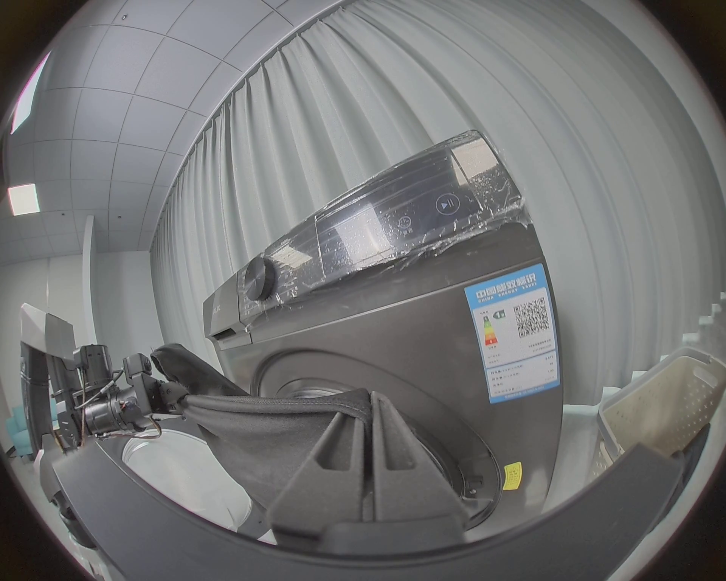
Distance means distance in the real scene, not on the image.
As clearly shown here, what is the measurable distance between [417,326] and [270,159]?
1.24 meters

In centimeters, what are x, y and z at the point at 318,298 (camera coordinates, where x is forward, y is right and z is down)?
(20.7, -4.9, 0.9)

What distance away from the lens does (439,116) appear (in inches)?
22.29

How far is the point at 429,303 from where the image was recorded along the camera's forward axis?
0.16 m

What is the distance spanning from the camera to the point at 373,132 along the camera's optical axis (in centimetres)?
69.1

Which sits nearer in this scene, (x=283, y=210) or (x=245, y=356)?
(x=245, y=356)

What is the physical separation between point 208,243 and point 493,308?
1808mm

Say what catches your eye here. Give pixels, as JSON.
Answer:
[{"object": "laundry basket", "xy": [666, 400]}, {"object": "waistband", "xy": [303, 408]}]

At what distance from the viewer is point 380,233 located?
6.53 inches

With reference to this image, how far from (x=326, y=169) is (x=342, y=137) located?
16.7cm

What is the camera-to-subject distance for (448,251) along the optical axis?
14.6 centimetres

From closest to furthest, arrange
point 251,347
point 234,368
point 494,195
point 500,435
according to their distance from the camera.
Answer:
point 494,195 → point 500,435 → point 251,347 → point 234,368

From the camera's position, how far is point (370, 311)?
0.603 ft

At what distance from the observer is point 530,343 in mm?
126

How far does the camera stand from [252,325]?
0.904 feet

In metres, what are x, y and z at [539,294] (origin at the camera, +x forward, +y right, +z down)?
(0.120, 0.135, 0.004)

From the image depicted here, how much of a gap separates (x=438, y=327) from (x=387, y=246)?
0.08m

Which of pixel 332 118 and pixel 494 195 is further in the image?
pixel 332 118
